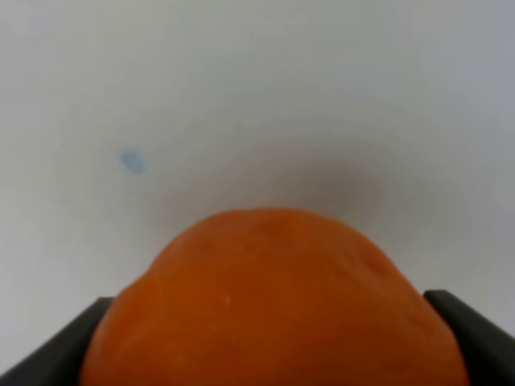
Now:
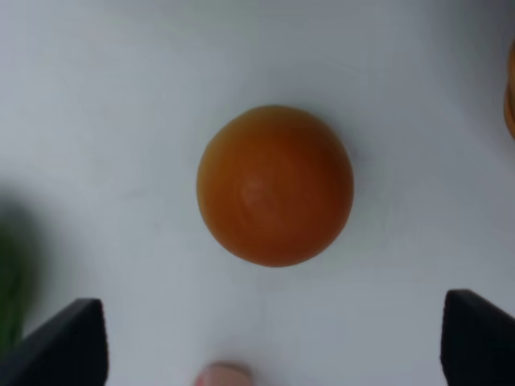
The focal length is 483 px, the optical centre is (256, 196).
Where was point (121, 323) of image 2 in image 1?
out of view
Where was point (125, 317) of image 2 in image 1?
out of view
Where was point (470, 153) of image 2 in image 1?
out of view
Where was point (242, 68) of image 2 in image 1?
out of view
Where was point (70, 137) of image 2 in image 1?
out of view
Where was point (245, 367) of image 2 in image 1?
out of view
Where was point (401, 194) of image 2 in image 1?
out of view
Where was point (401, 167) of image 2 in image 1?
out of view
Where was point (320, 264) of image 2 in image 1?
out of view
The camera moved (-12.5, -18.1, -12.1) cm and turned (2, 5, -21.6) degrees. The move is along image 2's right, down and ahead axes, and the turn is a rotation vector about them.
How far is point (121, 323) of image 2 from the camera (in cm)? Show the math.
Same point in image 1: out of view, so can't triangulate
Depth by eye ≈ 23.7 cm
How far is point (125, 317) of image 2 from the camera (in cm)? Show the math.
Same point in image 1: out of view, so can't triangulate
Depth by eye ≈ 23.7 cm
